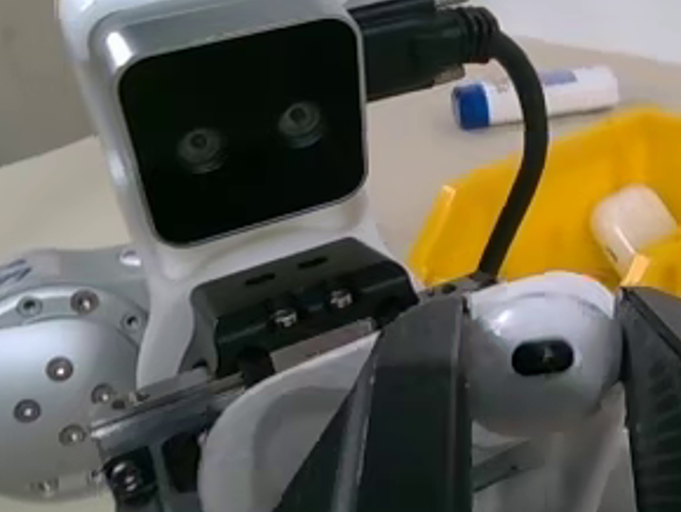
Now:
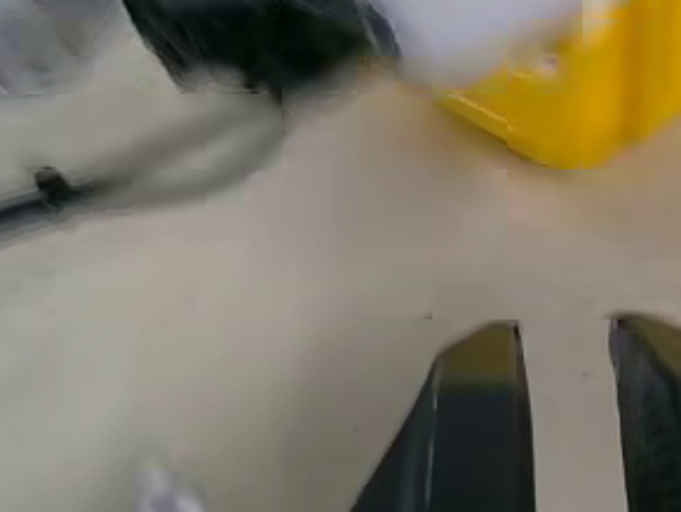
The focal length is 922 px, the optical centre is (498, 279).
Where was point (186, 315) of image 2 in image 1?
out of view
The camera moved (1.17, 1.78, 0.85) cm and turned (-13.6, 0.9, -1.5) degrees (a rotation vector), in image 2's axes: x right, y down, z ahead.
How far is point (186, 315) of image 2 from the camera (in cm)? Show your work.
Match in image 1: out of view, so can't triangulate
Estimated depth: about 32.8 cm
